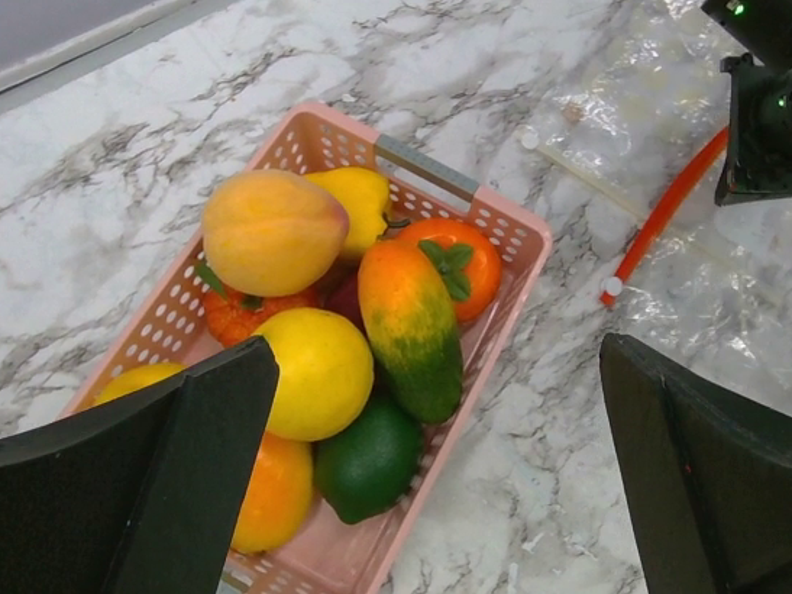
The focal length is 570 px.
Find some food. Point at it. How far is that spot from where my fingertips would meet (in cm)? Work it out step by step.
Where the fingertips would meet: pixel (436, 347), depth ≈ 14.9 cm
Food: pixel (274, 229), depth ≈ 32.6 cm
Ahead = object depth - fingertip depth = 32.6 - 14.9 = 17.7 cm
Right of the fingertips ≈ -10.2 cm
Down from the fingertips ≈ -4.6 cm
Total distance = √(ahead² + right² + down²) = √(17.7² + (-10.2)² + (-4.6)²) = 20.9 cm
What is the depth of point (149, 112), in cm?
47.8
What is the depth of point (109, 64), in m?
0.490
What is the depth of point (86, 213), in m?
0.445
